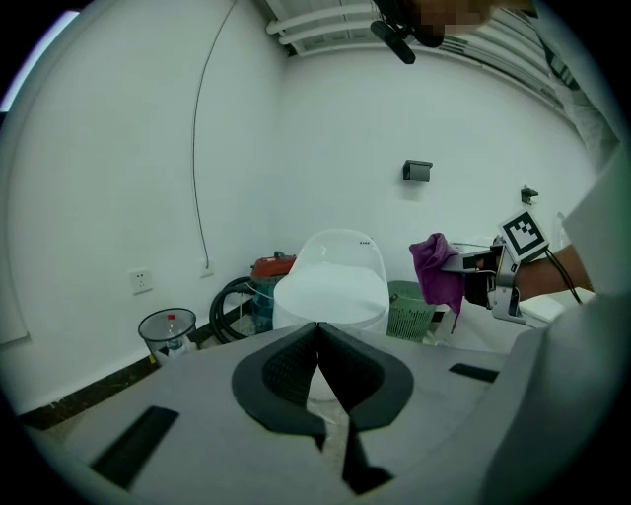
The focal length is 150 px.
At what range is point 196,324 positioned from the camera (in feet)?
2.084

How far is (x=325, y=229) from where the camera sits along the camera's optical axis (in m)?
1.104

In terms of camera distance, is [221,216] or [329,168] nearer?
[221,216]

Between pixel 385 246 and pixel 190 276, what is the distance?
1199 mm

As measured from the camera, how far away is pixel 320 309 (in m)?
0.345

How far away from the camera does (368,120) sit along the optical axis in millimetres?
896

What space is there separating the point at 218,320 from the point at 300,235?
814mm

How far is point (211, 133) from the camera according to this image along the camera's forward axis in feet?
1.912

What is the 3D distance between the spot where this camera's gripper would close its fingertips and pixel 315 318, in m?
0.222

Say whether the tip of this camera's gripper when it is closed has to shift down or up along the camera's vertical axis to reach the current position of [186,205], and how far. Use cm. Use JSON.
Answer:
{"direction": "up", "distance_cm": 26.8}

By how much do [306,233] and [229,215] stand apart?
567 millimetres

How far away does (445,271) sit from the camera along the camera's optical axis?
0.224 meters

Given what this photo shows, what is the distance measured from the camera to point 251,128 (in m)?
0.850

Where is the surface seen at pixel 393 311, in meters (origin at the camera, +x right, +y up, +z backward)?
(0.440, -0.338, -0.738)

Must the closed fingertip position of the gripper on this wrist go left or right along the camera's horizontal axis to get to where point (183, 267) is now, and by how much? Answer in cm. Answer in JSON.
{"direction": "left", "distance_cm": 64.9}

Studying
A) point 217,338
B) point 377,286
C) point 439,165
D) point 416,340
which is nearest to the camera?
point 377,286

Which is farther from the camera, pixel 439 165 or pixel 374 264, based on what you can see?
pixel 439 165

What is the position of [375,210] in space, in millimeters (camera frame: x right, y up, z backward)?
(424, 284, -984)

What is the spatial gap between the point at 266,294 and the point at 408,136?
1466 mm

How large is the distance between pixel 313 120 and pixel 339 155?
42.7 cm

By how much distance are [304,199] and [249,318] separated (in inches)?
38.46

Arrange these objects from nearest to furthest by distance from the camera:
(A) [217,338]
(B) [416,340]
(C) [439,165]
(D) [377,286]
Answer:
(D) [377,286], (A) [217,338], (B) [416,340], (C) [439,165]

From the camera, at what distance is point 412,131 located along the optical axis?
32.03 inches

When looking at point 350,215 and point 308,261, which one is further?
point 350,215

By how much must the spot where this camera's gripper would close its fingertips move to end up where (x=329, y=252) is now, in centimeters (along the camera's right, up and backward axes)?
(6.7, 4.2, -63.7)

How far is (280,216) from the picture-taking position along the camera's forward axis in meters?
1.198

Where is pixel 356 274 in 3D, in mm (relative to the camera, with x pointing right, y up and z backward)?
(165, -95, -574)
